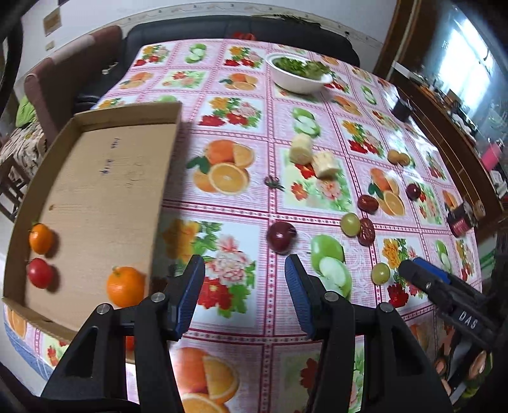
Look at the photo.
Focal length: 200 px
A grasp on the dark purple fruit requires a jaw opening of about 26 mm.
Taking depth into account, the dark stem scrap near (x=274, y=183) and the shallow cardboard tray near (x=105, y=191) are 200 mm apart.
